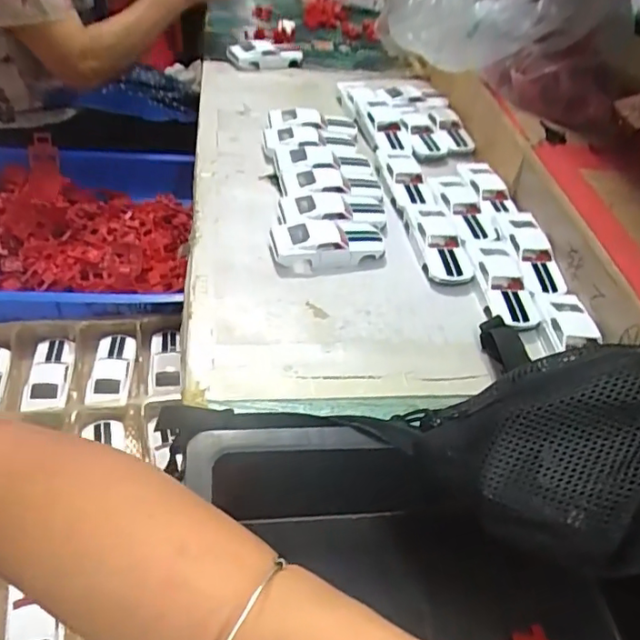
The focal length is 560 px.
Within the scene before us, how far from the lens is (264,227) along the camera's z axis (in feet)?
2.059

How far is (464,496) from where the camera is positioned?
1.069 ft

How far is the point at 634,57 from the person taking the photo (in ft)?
2.406

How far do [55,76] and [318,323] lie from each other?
2.434ft

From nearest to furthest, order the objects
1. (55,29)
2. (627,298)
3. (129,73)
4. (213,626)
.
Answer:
1. (213,626)
2. (627,298)
3. (55,29)
4. (129,73)

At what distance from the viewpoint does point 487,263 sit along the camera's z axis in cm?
61.6

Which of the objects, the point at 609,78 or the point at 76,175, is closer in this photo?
the point at 609,78

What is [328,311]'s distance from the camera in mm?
565

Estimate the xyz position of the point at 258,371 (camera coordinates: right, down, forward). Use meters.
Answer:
(-0.055, 0.046, 0.502)

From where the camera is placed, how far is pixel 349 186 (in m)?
0.682

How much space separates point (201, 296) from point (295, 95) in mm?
456

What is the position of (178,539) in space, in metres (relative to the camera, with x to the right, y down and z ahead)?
(-0.062, 0.096, 0.243)

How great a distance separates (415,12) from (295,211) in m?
0.435

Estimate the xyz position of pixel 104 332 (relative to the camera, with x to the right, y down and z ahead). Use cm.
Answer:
(-31.2, 1.8, 80.1)

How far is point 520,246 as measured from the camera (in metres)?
0.641

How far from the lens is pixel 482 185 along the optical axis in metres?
0.717

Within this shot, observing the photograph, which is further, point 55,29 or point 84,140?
point 84,140

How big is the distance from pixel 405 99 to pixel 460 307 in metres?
0.409

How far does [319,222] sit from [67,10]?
0.533m

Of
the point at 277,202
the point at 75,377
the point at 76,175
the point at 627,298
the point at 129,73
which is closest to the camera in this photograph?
the point at 627,298

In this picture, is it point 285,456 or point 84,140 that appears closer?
point 285,456

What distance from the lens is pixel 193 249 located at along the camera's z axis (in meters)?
0.615

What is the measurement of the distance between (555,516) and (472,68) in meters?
0.653
